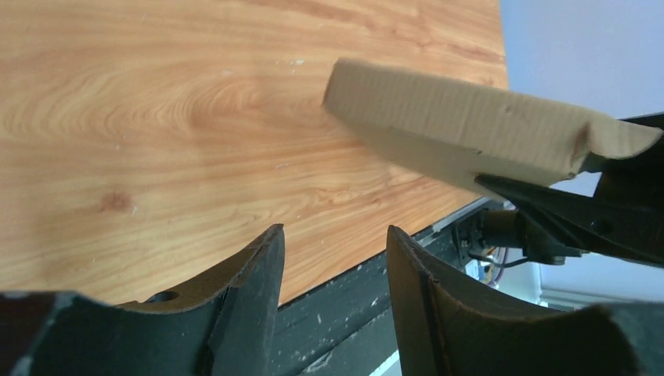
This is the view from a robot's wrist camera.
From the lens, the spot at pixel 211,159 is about 10 in away.
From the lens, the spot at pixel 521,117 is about 6 in away.
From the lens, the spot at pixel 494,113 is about 7 in away.
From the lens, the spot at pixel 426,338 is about 3 in away.
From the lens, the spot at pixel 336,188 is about 14 in away.
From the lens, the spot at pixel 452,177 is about 10 in away.
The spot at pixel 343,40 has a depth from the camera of 14 in.
